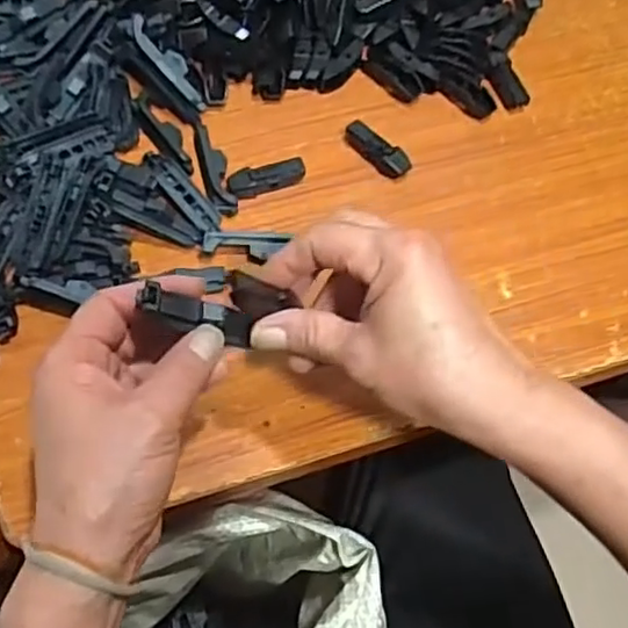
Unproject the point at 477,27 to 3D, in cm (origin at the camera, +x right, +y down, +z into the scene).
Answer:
(12.4, -21.7, 56.9)

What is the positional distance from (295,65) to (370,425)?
0.276m

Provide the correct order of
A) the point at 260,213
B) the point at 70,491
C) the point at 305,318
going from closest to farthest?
the point at 70,491, the point at 305,318, the point at 260,213

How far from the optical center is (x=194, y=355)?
0.332 metres

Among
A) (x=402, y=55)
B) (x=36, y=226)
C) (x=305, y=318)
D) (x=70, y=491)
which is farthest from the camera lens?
(x=402, y=55)

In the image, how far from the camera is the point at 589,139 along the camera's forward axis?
0.537 meters

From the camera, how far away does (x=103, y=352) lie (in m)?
0.323

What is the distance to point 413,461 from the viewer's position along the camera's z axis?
0.526m

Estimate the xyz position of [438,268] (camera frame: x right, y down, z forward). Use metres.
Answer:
(0.053, -0.019, 0.312)

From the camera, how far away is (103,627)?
0.293 meters

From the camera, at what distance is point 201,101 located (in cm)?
52.9

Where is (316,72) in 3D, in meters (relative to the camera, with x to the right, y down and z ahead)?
(0.001, -0.174, 0.537)

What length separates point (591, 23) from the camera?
591 mm

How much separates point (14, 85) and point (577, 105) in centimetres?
40.2

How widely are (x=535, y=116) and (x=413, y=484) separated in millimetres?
283

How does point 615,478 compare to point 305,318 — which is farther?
point 305,318

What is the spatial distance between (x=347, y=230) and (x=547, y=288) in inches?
8.38

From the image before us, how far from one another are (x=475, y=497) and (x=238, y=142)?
306mm

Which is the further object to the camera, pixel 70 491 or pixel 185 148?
pixel 185 148

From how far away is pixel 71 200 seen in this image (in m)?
0.448

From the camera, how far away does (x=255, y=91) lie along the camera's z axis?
1.771 feet

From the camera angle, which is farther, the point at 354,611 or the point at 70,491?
the point at 354,611

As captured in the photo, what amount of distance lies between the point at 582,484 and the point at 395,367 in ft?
0.300
